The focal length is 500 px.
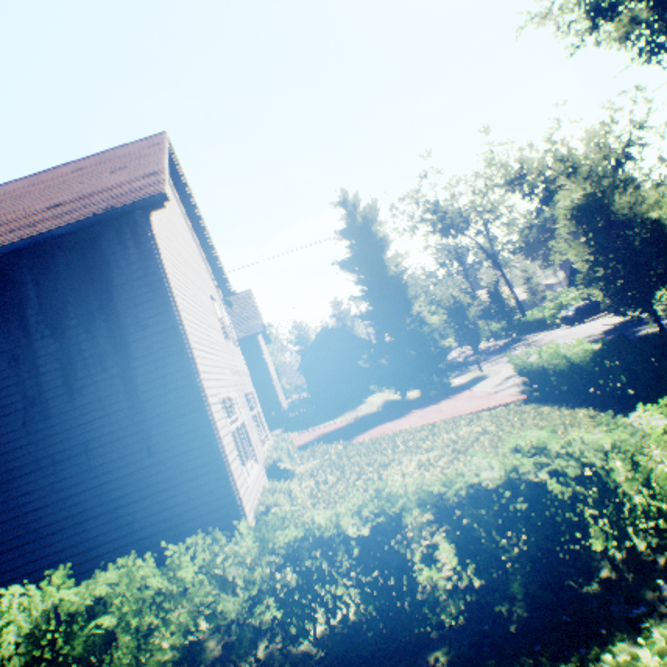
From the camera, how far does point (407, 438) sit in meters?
18.1

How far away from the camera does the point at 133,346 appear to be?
9.61 meters

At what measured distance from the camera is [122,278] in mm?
9714

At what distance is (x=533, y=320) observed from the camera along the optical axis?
2056 inches

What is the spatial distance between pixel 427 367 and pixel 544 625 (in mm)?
25586

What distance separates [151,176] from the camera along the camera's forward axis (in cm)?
1092

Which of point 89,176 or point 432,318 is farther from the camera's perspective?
point 432,318

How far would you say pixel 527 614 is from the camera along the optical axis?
18.5ft

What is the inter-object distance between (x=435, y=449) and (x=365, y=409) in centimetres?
1854

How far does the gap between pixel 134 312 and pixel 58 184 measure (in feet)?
19.1

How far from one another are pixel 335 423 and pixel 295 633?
24.3 m

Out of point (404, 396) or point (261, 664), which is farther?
point (404, 396)

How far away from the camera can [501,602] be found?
18.9 feet

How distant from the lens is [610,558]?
589 cm

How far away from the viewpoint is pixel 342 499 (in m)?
10.5

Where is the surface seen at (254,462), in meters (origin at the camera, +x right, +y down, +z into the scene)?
(-2.10, 3.34, 13.44)

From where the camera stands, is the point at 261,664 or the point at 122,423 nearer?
the point at 261,664

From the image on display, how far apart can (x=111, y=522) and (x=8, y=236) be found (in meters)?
6.06

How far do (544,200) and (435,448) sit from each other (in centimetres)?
3118

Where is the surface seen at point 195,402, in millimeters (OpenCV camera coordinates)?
(-2656, 1297, 9612)

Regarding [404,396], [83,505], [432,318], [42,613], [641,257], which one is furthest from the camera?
[404,396]

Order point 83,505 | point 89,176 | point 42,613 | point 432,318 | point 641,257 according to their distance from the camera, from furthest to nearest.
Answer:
point 432,318 → point 641,257 → point 89,176 → point 83,505 → point 42,613

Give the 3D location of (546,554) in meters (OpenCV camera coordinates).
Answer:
(2.33, 2.39, 5.83)
